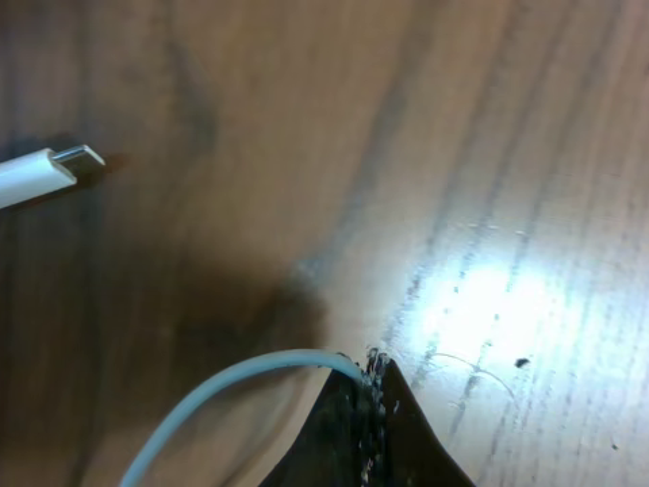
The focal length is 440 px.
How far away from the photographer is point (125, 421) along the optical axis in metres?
0.11

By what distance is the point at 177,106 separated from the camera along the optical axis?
10.1cm

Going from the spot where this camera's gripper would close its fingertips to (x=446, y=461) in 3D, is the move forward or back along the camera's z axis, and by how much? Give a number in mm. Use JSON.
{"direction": "back", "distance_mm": 35}

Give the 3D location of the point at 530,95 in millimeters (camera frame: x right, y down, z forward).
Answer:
(56, -40, 113)

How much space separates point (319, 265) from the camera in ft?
0.36

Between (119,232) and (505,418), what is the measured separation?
0.381 ft

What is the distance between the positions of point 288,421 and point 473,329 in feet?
0.18

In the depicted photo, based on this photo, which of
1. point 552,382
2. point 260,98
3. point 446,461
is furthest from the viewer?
point 552,382

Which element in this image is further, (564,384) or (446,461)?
(564,384)

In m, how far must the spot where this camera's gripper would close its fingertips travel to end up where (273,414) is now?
0.03

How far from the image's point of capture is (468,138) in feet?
0.37

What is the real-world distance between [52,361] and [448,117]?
4.38 inches

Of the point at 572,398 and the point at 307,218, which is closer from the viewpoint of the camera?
the point at 307,218

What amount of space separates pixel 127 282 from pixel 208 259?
1.9 cm

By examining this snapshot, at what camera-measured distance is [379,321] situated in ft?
0.38

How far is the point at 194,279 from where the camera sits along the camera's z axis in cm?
10.6

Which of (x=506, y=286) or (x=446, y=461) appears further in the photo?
(x=506, y=286)

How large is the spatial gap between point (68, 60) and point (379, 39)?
0.07 metres

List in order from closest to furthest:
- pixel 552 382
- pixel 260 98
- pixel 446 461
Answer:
pixel 446 461 → pixel 260 98 → pixel 552 382

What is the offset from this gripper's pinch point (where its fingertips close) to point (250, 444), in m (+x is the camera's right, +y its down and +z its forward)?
(-0.026, 0.017, 0.020)

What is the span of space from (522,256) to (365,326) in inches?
1.91

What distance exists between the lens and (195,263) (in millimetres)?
106

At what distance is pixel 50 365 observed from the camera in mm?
104

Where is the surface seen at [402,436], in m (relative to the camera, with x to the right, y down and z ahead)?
(0.012, 0.029, 0.066)

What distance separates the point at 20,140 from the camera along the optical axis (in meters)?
0.10

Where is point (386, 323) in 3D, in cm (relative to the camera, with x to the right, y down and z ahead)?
(1.7, 2.1, 11.6)

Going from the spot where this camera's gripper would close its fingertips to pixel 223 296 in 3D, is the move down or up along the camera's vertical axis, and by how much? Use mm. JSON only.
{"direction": "up", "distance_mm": 22}
